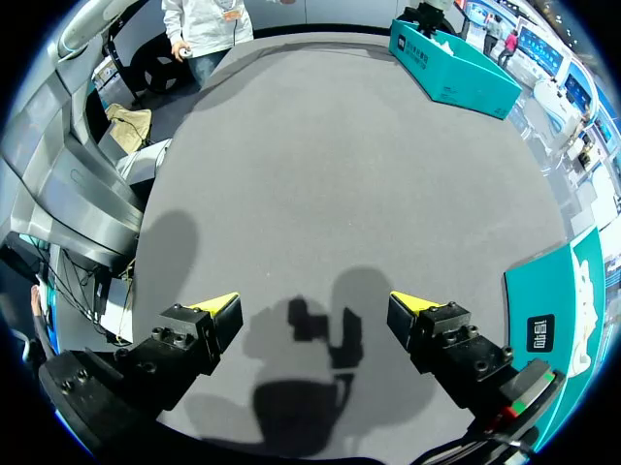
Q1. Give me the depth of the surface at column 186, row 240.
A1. 10.4 in.

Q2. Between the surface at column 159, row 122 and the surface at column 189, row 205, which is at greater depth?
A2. The surface at column 159, row 122.

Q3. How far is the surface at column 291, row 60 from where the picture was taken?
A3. 18.6 in.

